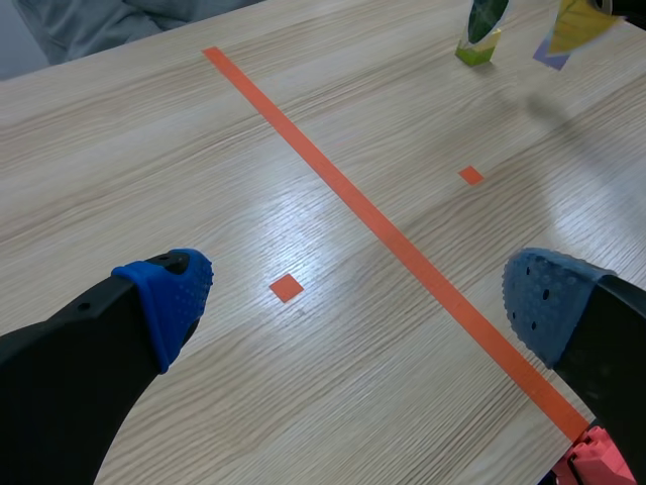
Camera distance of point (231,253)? 13.0 in
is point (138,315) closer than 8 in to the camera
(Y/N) Y
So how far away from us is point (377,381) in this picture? 11.1 in
